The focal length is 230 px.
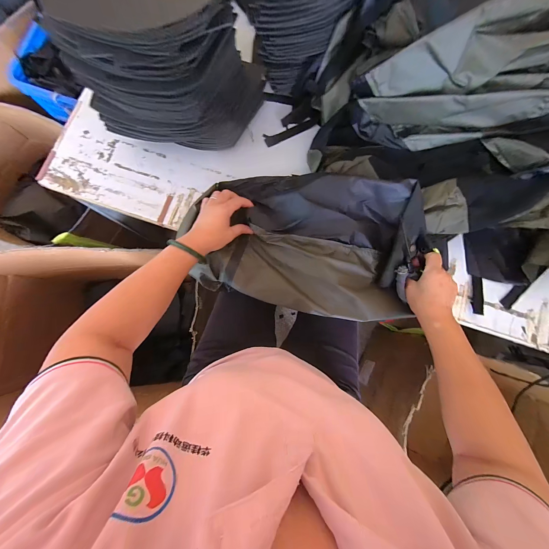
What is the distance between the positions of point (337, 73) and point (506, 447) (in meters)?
0.642

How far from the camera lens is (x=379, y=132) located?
1.452ft

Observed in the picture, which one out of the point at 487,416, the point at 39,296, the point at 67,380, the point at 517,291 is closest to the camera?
the point at 67,380

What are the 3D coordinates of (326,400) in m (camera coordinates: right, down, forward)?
(0.062, 0.150, 0.277)

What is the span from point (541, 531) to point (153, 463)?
33.7cm

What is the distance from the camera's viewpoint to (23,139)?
86.8 centimetres

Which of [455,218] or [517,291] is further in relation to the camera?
[517,291]

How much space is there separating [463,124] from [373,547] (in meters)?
0.557

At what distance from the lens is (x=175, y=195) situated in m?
0.481

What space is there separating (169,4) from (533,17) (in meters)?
0.499

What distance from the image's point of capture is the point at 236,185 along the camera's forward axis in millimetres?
461

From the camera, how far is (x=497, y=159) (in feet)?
1.313

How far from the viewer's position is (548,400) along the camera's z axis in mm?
819

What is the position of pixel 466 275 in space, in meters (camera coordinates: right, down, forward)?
(0.399, 0.003, 0.481)

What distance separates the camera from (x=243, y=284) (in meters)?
0.443

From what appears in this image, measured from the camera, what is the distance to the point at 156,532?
0.141 m

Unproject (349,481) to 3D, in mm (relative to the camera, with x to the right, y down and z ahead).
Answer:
(63, 173, 194)

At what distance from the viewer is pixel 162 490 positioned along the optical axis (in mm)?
161

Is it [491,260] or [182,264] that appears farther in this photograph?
[491,260]

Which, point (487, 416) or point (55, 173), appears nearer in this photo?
point (487, 416)

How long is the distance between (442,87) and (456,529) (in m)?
0.537

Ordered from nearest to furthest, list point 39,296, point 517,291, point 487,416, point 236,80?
point 487,416, point 236,80, point 517,291, point 39,296

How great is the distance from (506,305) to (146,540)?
2.145ft
